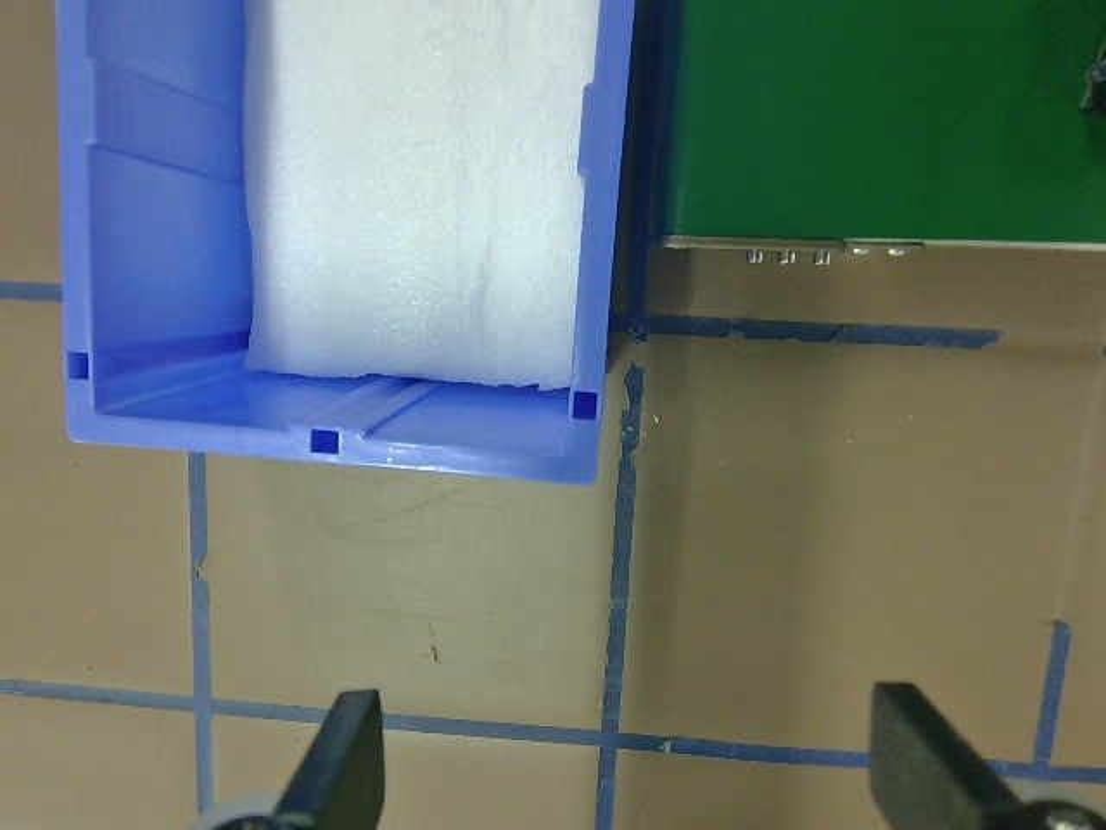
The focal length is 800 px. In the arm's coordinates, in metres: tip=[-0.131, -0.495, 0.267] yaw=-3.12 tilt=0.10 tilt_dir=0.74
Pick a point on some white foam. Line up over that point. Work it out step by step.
White foam: pixel (417, 189)
Spot straight below the gripper: (617, 442)
Error right in the image ~ -0.098 m
Error up in the image ~ 0.130 m
Image right, in the arm's axes = (cos(yaw), sin(yaw)) = (cos(-3.12), sin(-3.12)) = (-1.000, -0.022)
Image up, in the arm's axes = (-sin(yaw), cos(yaw)) = (0.022, -1.000)
Move = error right * image right + error up * image up = -0.098 * (-1.000, -0.022) + 0.130 * (0.022, -1.000) = (0.101, -0.128) m
Goal = tip + move = (-0.131, -0.495) + (0.101, -0.128) = (-0.030, -0.623) m
Distance to move = sqrt(0.101**2 + (-0.128)**2) = 0.163 m
Already lined up (within 0.02 m)? 0.163 >= 0.02, so no
